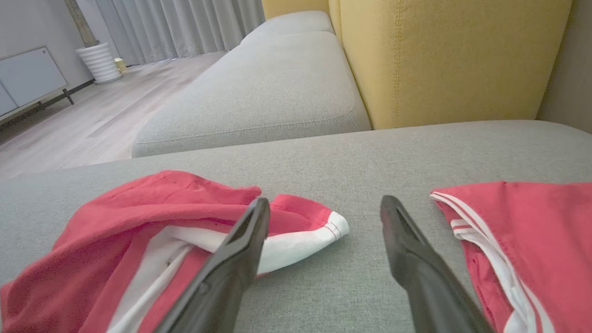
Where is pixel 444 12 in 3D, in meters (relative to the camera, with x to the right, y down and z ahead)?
(0.228, -0.238, 0.412)

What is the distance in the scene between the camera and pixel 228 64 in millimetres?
1013

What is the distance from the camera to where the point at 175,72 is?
298.0 centimetres

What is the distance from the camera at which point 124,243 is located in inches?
7.65

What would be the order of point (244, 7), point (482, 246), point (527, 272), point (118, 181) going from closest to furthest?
point (527, 272) < point (482, 246) < point (118, 181) < point (244, 7)

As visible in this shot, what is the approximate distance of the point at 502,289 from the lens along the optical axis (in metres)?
0.16

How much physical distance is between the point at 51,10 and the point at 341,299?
12.889ft

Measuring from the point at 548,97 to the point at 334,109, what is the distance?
0.41 metres

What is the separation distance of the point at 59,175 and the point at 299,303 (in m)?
0.50

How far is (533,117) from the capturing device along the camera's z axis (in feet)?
1.62

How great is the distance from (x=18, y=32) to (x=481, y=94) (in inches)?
140.67

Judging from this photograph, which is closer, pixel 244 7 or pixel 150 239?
pixel 150 239

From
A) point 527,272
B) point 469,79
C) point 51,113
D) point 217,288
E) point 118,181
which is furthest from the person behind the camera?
point 51,113

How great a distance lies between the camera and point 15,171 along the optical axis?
1.53 meters

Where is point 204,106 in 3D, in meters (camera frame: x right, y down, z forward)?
(-0.217, -0.141, 0.689)

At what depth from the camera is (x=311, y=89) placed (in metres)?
0.68

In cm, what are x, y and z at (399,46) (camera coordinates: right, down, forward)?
(17.5, -20.2, 46.1)

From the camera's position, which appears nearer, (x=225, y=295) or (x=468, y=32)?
(x=225, y=295)

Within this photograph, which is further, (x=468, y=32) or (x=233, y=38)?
(x=233, y=38)

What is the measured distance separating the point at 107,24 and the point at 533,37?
14.700 feet

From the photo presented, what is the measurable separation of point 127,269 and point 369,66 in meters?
0.58

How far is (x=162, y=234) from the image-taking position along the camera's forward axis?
20.3 centimetres

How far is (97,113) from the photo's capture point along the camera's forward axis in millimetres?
2199
